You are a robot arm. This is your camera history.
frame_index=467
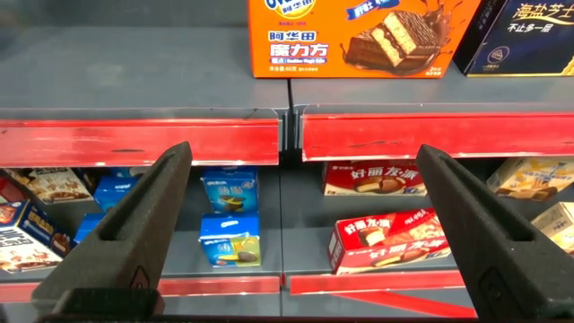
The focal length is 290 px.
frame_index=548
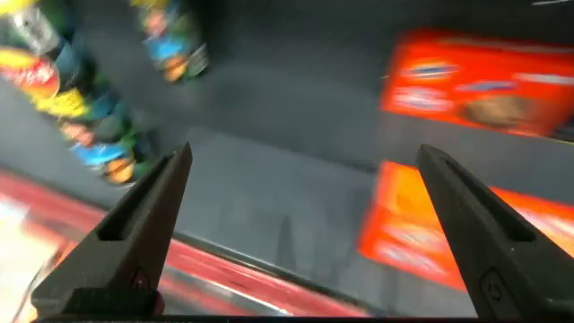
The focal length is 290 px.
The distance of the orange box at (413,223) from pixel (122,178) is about 305mm.
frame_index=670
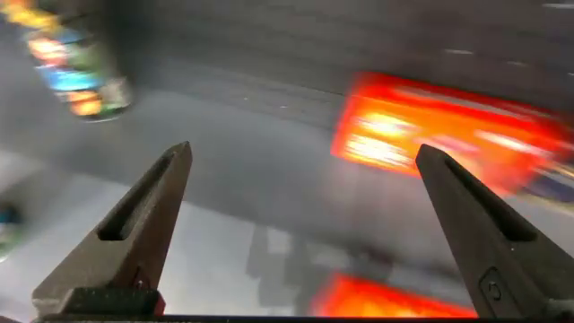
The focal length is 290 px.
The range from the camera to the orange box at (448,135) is 324mm.
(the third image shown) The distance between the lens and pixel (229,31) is 361mm.
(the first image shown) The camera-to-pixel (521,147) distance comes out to 257mm.
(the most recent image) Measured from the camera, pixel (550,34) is 281mm away.
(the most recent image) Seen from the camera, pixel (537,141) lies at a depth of 302mm.
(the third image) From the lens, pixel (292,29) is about 340mm away.
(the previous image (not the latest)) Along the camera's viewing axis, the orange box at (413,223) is 236mm out.
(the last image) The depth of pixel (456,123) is 313mm.
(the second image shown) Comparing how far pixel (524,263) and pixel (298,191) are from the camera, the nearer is pixel (524,263).
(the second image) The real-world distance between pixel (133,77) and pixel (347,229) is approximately 402mm.
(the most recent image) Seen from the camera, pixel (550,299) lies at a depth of 62mm.
